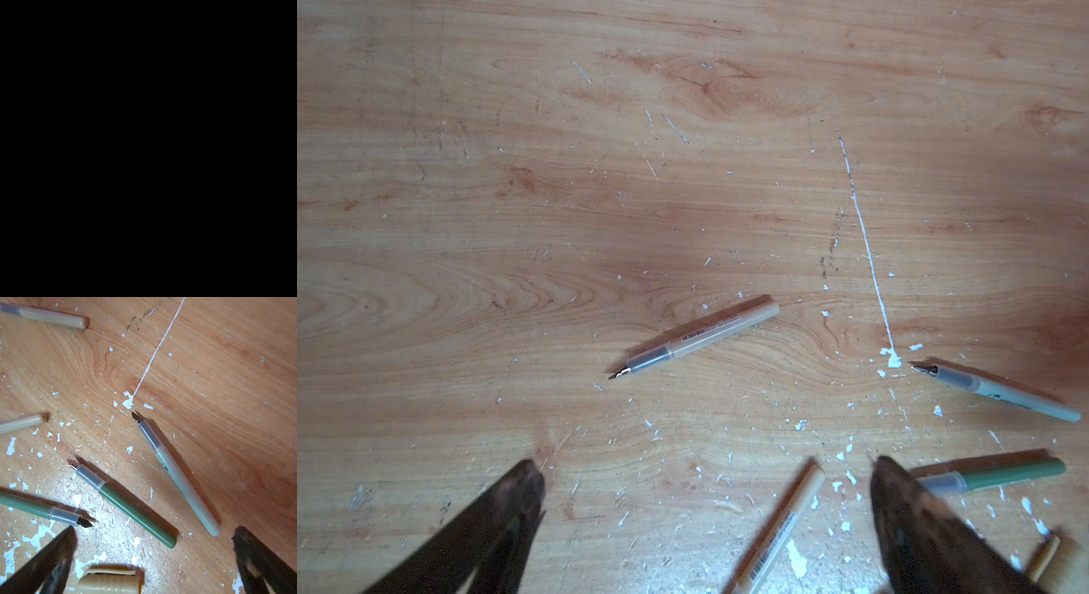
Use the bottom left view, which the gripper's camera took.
(1) Lateral offset direction of the green pen seen at [125, 502] relative to the TCP: left or right?
a) right b) left
Solution: b) left
(2) To center the beige cap seen at [107, 580] on the gripper's axis, what sideways and vertical motion is required?
a) 4.0 cm to the right / 8.2 cm down b) 4.0 cm to the left / 8.2 cm up c) 4.0 cm to the right / 8.2 cm up d) 4.0 cm to the left / 8.2 cm down
Solution: d) 4.0 cm to the left / 8.2 cm down
(3) I need the distance from the fingertips to the pale pen seen at [176, 474].
a) 6.0 cm b) 3.0 cm c) 1.5 cm d) 12.0 cm
Solution: a) 6.0 cm
(4) What distance along the pointing axis separates the jaws from the green pen seen at [125, 502]?
a) 3.3 cm b) 5.2 cm c) 2.1 cm d) 1.3 cm
Solution: b) 5.2 cm
